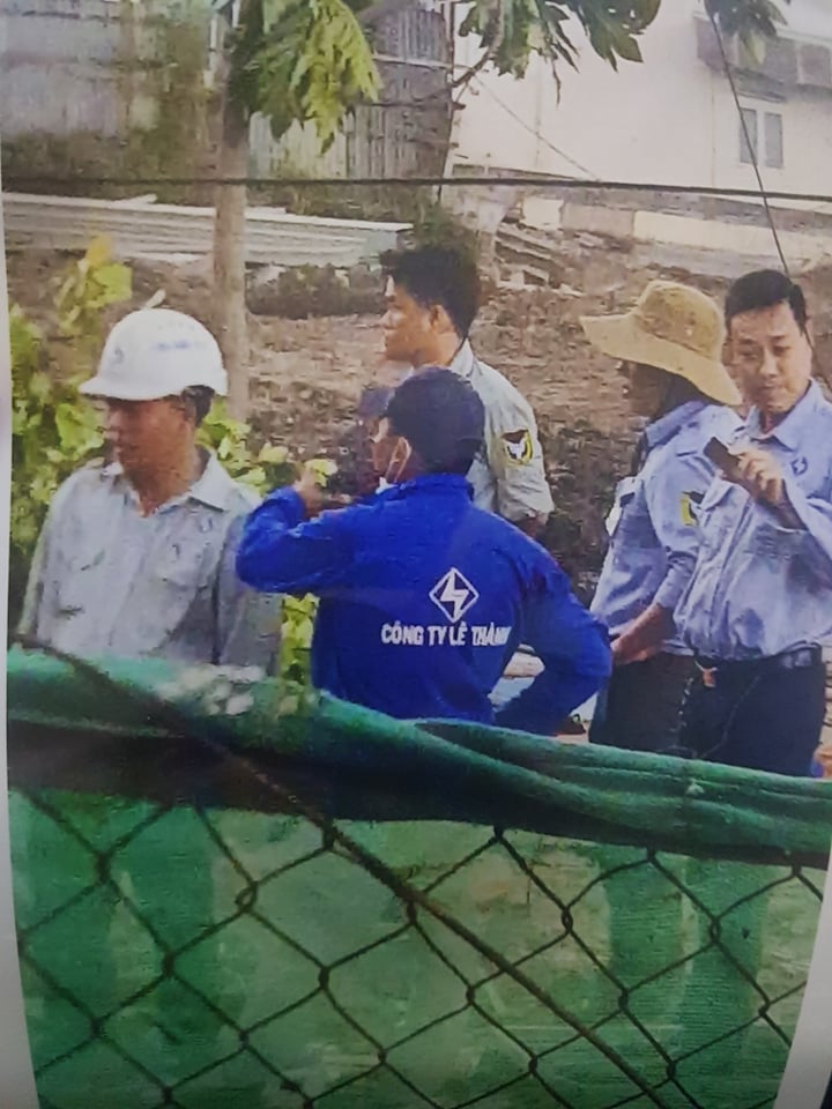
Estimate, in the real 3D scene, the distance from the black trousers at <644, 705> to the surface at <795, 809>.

37 centimeters.

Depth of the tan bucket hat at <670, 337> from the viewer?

334 centimeters.

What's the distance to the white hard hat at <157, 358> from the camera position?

328 centimeters.

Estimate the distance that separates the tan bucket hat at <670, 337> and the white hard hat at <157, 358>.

94 centimeters.

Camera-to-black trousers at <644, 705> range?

341 centimeters.

